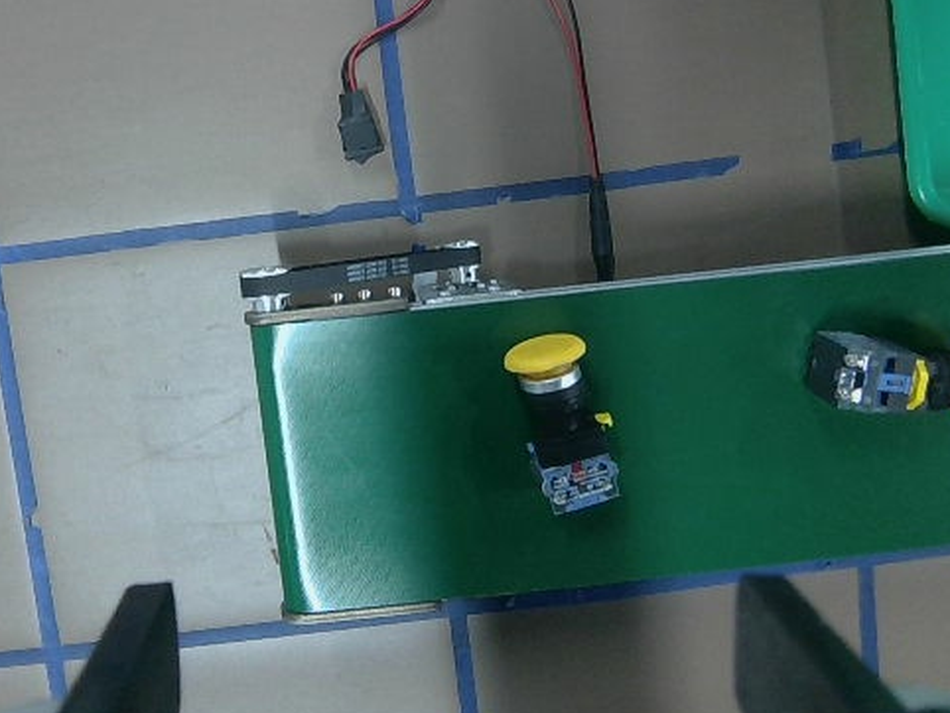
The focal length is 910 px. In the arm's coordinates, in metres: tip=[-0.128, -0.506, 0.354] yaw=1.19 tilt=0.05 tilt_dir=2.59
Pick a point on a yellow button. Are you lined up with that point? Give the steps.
Yellow button: at (541, 357)
Spot straight below the gripper: (403, 351)
Offset right in the image ≈ 0.066 m
Offset up in the image ≈ -0.004 m
Image right, in the arm's axes = (cos(yaw), sin(yaw)) = (cos(1.19), sin(1.19)) = (0.372, 0.928)
Image up, in the arm's axes = (-sin(yaw), cos(yaw)) = (-0.928, 0.372)
Move = offset right × image right + offset up × image up = 0.066 × (0.372, 0.928) + (-0.004) × (-0.928, 0.372) = (0.028, 0.060) m
Goal = tip + move = (-0.128, -0.506) + (0.028, 0.060) = (-0.100, -0.446) m
Distance to move = √(0.028² + 0.060²) = 0.066 m
Lined up (within 0.02 m)? 0.066 ≥ 0.02, so no
